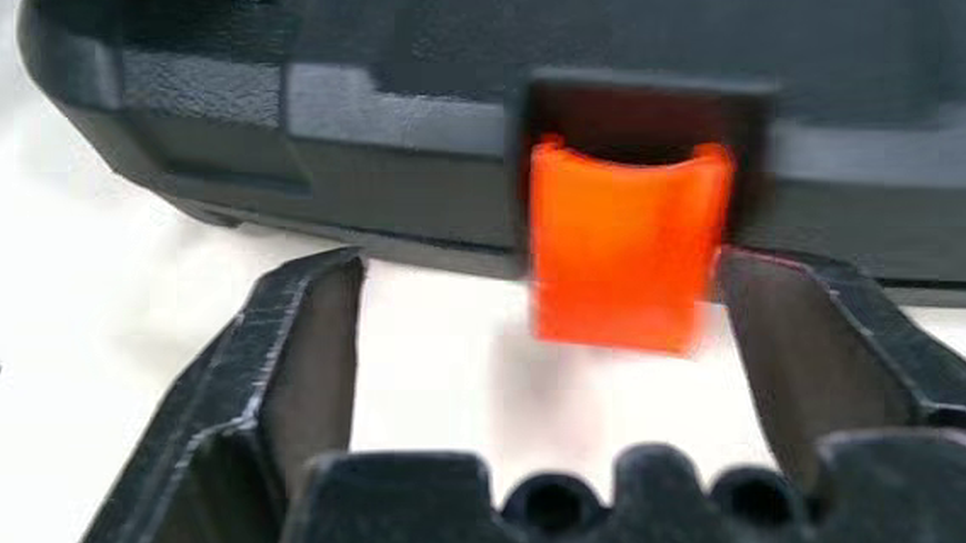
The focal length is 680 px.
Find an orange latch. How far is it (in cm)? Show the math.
Pixel: (626, 237)
Opposite edges: (531, 242), (716, 250)
Apparent size = sqrt((716 - 531)^2 + (250 - 242)^2) = 185 px
Real size ≈ 3.1 cm
Depth = focal length * real size / apparent size = 680 * 3.1 / 185 = 11.4 cm
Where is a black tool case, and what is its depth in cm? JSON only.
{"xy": [327, 40], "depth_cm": 11.4}
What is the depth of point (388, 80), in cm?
10.9
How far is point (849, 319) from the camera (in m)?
0.08
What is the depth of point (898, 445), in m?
0.06
